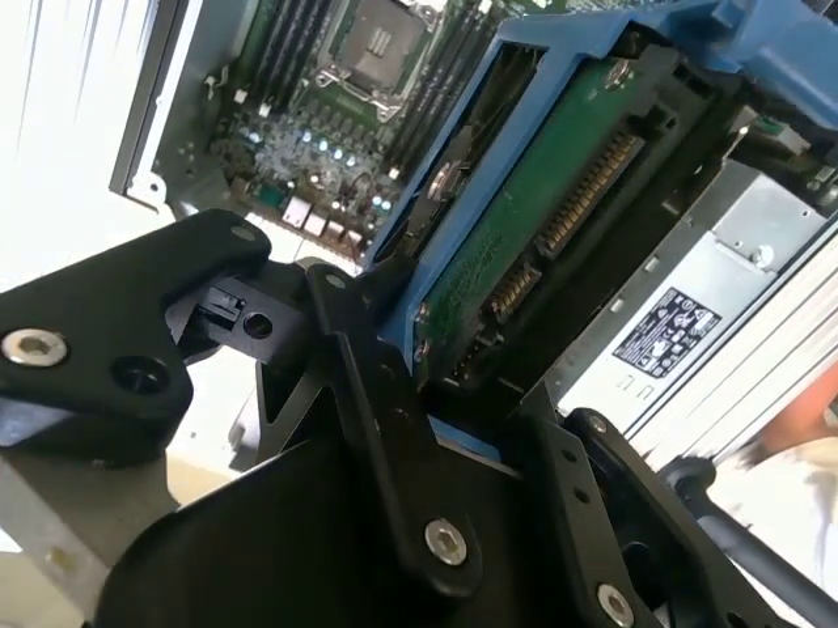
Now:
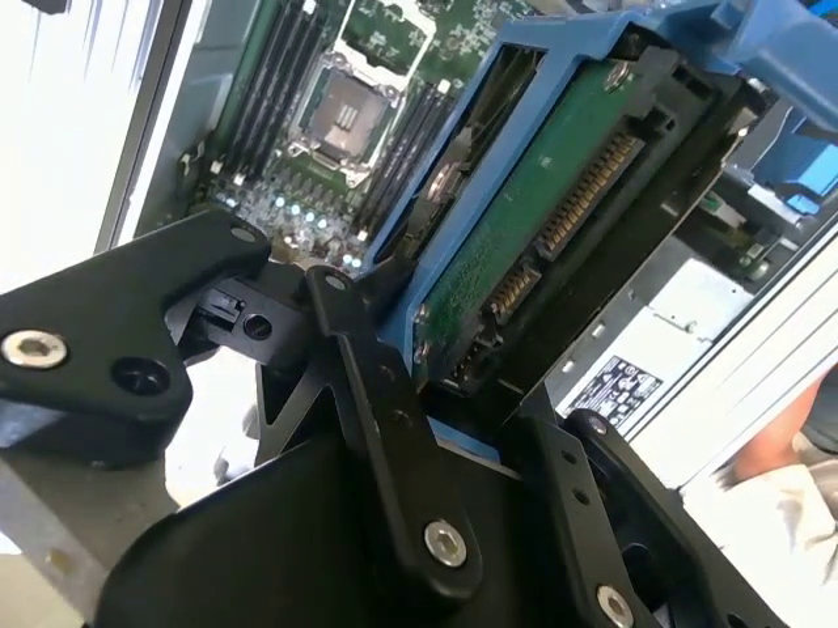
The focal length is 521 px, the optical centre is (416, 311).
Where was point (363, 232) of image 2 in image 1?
[394, 170]
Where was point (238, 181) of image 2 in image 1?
[264, 112]
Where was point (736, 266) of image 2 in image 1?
[804, 189]
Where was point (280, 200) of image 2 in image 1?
[307, 136]
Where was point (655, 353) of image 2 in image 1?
[715, 286]
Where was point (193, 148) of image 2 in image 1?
[217, 71]
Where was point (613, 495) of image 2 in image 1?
on the gripper
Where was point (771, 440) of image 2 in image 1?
[803, 411]
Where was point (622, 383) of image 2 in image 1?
[678, 320]
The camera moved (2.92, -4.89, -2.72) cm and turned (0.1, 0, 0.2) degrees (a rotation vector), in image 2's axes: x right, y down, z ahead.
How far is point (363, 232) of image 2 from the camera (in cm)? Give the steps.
Match in image 1: (394, 170)
Lens distortion: small
Without the rotation = (394, 170) rotated by (-0.1, 0, -0.2) degrees = (394, 171)
Parallax in y = 171 - 232 = -61 px
Pixels from centre = 171 - 311 = -140 px
Depth = (focal length · move down - pixels from centre · move ahead) / parallax = (521 · (-4.89) - (-140) · (-2.72)) / (-61) = (-2547.69 - 380.8) / (-61) = -2928.49 / (-61) = 48.0 cm
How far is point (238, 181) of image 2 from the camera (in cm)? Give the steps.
Match in image 1: (264, 112)
Lens distortion: small
Without the rotation = (264, 112) rotated by (-0.1, 0, -0.2) degrees = (263, 114)
Parallax in y = 114 - 181 = -67 px
Pixels from centre = 114 - 311 = -197 px
Depth = (focal length · move down - pixels from centre · move ahead) / parallax = (521 · (-4.89) - (-197) · (-2.72)) / (-67) = (-2547.69 - 535.84) / (-67) = -3083.53 / (-67) = 46.0 cm
